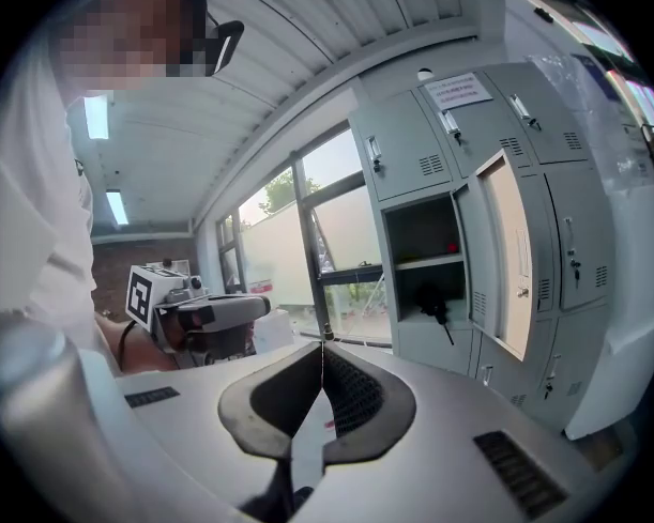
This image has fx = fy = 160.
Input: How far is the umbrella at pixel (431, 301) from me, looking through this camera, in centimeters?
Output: Close to 56.5 cm.
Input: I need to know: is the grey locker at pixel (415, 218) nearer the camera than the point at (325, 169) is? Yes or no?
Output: yes
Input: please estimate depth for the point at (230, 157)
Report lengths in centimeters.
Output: Approximately 191.1 cm.
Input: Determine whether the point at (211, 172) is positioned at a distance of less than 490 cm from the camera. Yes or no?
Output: yes
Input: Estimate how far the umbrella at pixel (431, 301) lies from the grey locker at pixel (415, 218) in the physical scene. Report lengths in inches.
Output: Looks like 19.1 in.
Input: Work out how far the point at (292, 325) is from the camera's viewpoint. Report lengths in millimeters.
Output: I'd estimate 1831 mm.
